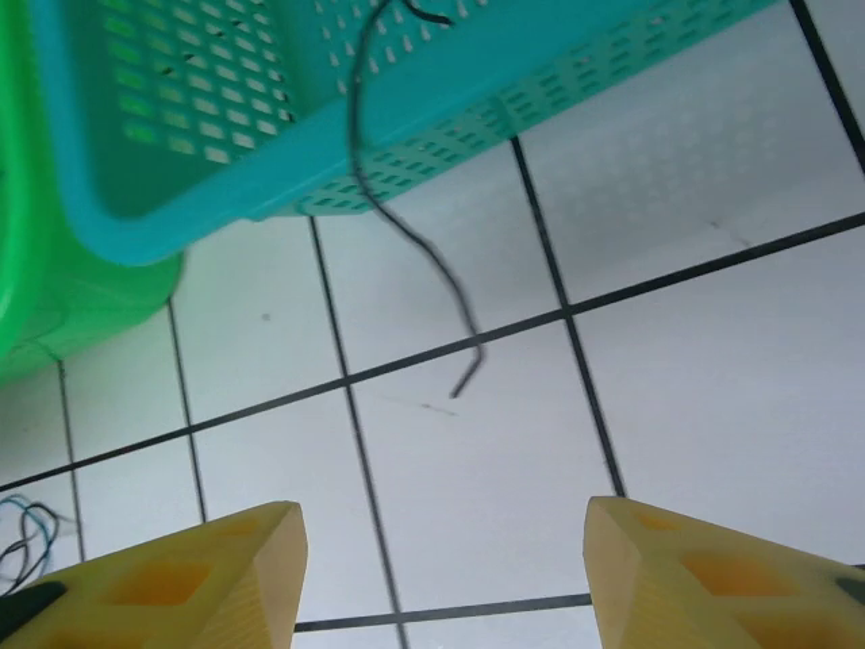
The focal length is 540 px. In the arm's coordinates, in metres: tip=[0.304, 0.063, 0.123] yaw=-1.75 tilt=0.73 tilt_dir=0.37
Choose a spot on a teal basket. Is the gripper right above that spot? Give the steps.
Teal basket: at (196, 111)
Spot straight below the gripper: (573, 462)
Offset right in the picture ≈ -0.113 m
Offset up in the picture ≈ 0.128 m
Picture right, in the arm's axes = (cos(yaw), sin(yaw)) = (cos(-1.75), sin(-1.75)) = (-0.178, -0.984)
Picture up, in the arm's axes = (-sin(yaw), cos(yaw)) = (0.984, -0.178)
Move = offset right × picture right + offset up × picture up = -0.113 × (-0.178, -0.984) + 0.128 × (0.984, -0.178) = (0.146, 0.088) m
New position = tip + move = (0.304, 0.063) + (0.146, 0.088) = (0.450, 0.151) m
Distance to move = √(0.146² + 0.088²) = 0.170 m
Lined up (within 0.02 m)? 0.170 ≥ 0.02, so no
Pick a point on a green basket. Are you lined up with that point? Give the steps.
Green basket: at (68, 298)
Spot straight below the gripper: (573, 462)
Offset right in the picture ≈ -0.187 m
Offset up in the picture ≈ 0.067 m
Picture right, in the arm's axes = (cos(yaw), sin(yaw)) = (cos(-1.75), sin(-1.75)) = (-0.178, -0.984)
Picture up, in the arm's axes = (-sin(yaw), cos(yaw)) = (0.984, -0.178)
Move = offset right × picture right + offset up × picture up = -0.187 × (-0.178, -0.984) + 0.067 × (0.984, -0.178) = (0.099, 0.172) m
New position = tip + move = (0.304, 0.063) + (0.099, 0.172) = (0.403, 0.235) m
Distance to move = √(0.099² + 0.172²) = 0.198 m
Lined up (within 0.02 m)? 0.198 ≥ 0.02, so no
